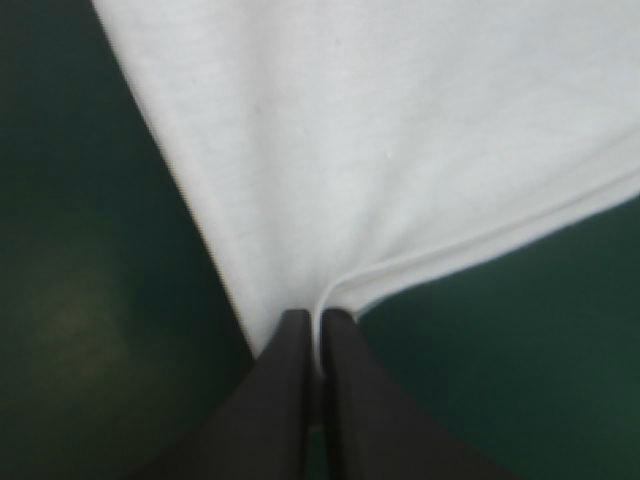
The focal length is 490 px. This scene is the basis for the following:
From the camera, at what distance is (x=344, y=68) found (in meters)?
0.136

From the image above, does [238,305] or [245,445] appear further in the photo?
[238,305]

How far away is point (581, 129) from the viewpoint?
14.6 cm

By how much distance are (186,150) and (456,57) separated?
0.080 m

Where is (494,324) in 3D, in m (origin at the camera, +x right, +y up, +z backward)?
(0.051, -0.031, -0.141)

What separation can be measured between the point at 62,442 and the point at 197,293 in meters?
0.052

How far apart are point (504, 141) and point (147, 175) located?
10.0cm

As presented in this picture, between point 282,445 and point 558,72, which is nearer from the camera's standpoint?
point 282,445

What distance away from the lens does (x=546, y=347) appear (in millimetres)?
143

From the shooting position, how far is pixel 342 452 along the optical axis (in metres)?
0.068

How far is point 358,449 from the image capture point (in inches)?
2.54

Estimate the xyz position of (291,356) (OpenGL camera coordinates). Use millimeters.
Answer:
(-5, -26, -92)

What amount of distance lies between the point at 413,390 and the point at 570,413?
4.7 centimetres

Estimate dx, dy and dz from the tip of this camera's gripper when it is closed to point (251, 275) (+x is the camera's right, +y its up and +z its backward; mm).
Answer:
(-19, 15, -12)

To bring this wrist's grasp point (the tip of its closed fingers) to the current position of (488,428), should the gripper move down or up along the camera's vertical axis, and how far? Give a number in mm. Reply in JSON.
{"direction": "down", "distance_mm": 30}

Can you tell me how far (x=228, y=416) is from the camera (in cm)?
7.3

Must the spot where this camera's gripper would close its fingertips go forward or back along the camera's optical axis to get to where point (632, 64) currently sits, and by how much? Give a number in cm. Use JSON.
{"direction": "forward", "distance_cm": 2.9}

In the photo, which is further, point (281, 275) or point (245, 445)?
point (281, 275)

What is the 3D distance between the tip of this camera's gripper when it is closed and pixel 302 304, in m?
0.016

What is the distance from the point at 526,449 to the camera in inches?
5.68

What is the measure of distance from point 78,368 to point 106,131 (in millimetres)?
62

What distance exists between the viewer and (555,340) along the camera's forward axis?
0.143 m

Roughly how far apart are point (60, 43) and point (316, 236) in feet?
0.266

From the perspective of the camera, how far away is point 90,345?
0.130 m

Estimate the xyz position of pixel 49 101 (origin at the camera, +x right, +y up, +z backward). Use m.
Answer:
(-0.067, 0.029, -0.126)
